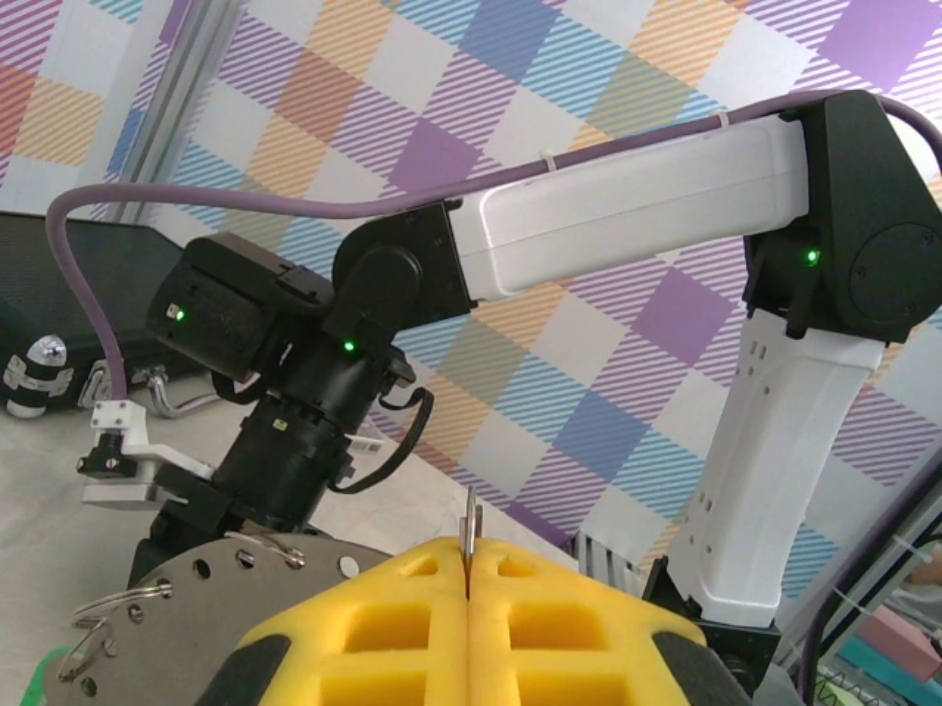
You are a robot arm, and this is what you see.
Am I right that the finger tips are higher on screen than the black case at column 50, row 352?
No.
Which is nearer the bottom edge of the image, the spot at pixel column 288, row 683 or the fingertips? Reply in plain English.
The spot at pixel column 288, row 683 is closer to the bottom edge than the fingertips.
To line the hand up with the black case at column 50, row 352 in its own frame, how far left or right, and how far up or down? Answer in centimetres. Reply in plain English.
It's 27.3 centimetres left and 9.2 centimetres down.
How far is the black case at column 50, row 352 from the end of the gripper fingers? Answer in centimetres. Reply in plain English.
39.8 centimetres from the fingertips.
